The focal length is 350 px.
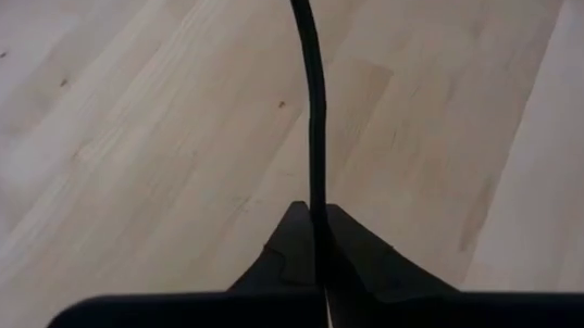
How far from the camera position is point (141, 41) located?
28.2 cm

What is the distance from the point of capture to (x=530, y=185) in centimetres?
21.1

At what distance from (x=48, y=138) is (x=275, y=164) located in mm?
170

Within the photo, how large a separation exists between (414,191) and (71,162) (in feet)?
0.763

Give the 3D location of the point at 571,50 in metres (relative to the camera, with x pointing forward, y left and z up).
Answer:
(0.244, -0.195, 0.079)

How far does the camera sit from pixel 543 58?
24.4 centimetres

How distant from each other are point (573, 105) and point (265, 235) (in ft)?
0.706

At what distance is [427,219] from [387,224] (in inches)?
0.93

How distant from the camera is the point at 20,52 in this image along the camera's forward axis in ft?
0.950

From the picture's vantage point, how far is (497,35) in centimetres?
25.5

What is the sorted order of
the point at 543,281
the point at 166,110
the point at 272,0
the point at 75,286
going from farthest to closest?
the point at 272,0
the point at 166,110
the point at 75,286
the point at 543,281

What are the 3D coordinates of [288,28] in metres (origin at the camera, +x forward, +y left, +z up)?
(0.274, 0.003, 0.106)

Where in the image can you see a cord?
(312,102)

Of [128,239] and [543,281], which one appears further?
[128,239]

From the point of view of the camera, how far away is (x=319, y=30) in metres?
0.270

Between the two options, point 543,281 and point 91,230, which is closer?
point 543,281

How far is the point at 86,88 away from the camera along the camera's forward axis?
269 millimetres

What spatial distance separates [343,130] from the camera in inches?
9.28
